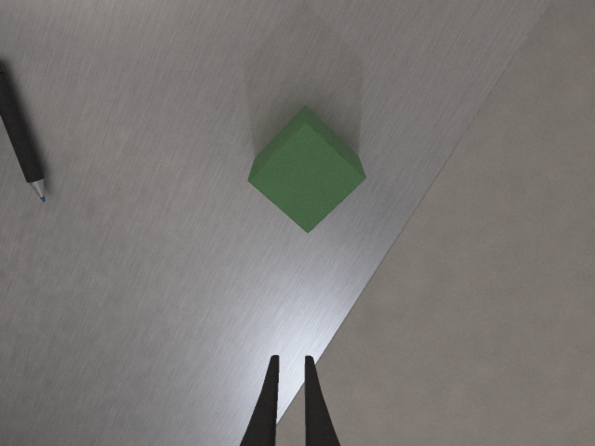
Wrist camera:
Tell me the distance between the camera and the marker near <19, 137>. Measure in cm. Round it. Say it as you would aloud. thirty-four centimetres
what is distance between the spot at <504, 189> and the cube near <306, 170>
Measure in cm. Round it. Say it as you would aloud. one hundred centimetres
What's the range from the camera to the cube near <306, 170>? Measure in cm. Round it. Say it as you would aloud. thirty-one centimetres
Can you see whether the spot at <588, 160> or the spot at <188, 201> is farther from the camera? the spot at <588, 160>
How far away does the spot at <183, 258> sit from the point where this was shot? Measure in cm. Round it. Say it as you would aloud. thirty-eight centimetres
